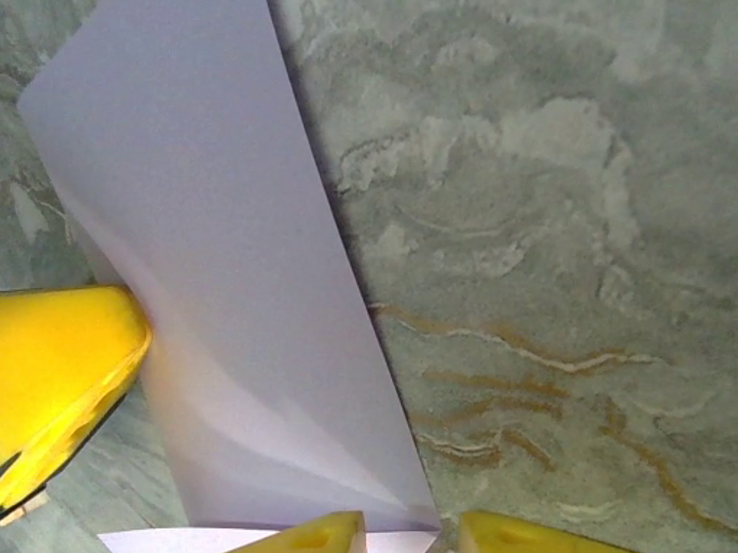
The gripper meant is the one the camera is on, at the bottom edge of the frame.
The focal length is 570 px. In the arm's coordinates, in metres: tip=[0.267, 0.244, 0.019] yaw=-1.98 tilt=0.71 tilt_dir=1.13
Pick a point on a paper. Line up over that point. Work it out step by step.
Paper: pixel (162, 117)
Going straight down, the gripper lands at: (434, 518)
Offset right in the picture ≈ -0.060 m
Offset up in the picture ≈ 0.063 m
Picture right, in the arm's axes = (cos(yaw), sin(yaw)) = (cos(-1.98), sin(-1.98)) = (-0.398, -0.917)
Picture up, in the arm's axes = (-sin(yaw), cos(yaw)) = (0.917, -0.398)
Move = offset right * picture right + offset up * picture up = -0.060 * (-0.398, -0.917) + 0.063 * (0.917, -0.398) = (0.082, 0.030) m
New position = tip + move = (0.267, 0.244) + (0.082, 0.030) = (0.349, 0.274) m
Distance to move = sqrt(0.082^2 + 0.030^2) = 0.087 m
Lined up before moving (within 0.02 m)? 0.087 >= 0.02, so no
